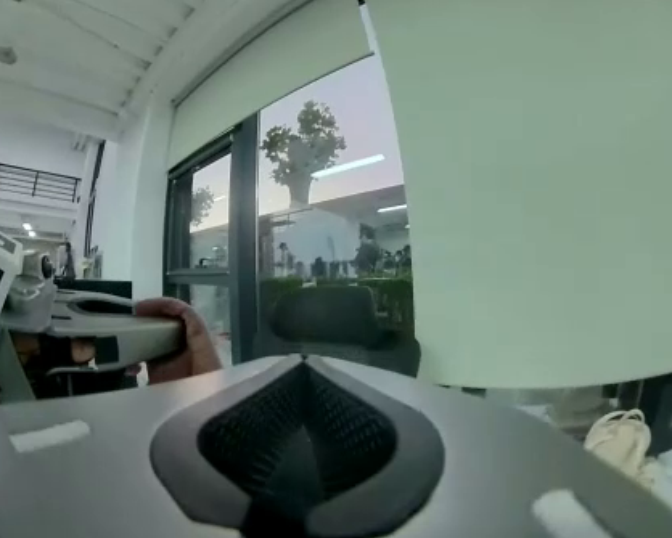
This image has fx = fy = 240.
Prompt: I'm wondering how far point (299, 233) is from point (229, 122). I need it in cm. Digits only.
Response: 83

Prompt: What's the distance from my viewpoint to point (471, 113)? I need it in cm. Digits only.
Response: 59

Prompt: Depth reading at point (299, 233)? I need it in cm. Digits only.
Response: 103

Prompt: how far is point (168, 31) from point (367, 346) in real life
I need it in cm. Digits only.
Response: 249

Prompt: How far is it from point (471, 113) over to point (323, 163)? I need it in cm. Digits only.
Response: 57

Prompt: Point (367, 346) and point (168, 31): which one is nearer to the camera?
Response: point (367, 346)

Prompt: Camera distance of point (410, 42)? I need it in cm. Digits only.
Response: 65

